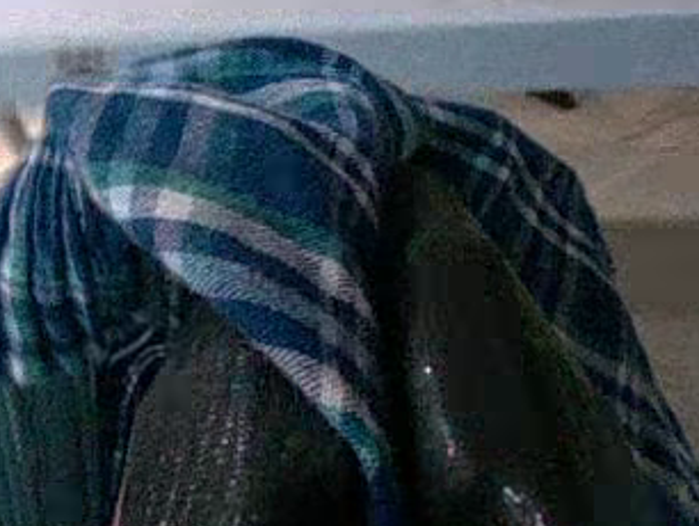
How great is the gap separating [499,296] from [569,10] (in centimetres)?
46.1

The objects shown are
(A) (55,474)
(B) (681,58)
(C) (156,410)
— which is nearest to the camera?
(C) (156,410)

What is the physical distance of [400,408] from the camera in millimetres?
65

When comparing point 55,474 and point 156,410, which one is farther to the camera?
point 55,474

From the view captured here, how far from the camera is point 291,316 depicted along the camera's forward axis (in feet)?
0.215

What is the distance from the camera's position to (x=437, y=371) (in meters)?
0.064

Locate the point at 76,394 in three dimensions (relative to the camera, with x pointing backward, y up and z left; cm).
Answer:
(-9.5, -1.4, 2.9)

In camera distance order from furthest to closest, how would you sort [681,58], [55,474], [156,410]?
1. [681,58]
2. [55,474]
3. [156,410]

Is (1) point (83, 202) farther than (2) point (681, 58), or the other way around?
(2) point (681, 58)

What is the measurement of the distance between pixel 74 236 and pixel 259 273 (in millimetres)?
28

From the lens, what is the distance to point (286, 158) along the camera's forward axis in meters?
0.074

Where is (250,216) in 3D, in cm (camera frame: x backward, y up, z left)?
(-7.0, 0.4, 0.8)

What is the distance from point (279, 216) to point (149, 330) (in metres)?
0.028

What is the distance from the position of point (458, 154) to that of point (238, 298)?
0.173 ft

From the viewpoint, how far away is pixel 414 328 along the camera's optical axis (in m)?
0.067

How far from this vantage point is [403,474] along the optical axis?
2.48 inches

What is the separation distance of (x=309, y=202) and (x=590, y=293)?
60 millimetres

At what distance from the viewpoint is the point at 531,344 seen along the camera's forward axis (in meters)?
0.065

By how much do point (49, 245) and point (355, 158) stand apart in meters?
0.032

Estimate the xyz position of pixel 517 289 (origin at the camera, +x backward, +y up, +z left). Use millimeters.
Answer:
(-71, -2, -12)

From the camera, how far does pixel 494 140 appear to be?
0.386ft

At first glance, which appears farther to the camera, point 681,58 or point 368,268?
point 681,58

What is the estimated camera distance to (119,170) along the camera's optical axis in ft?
0.259
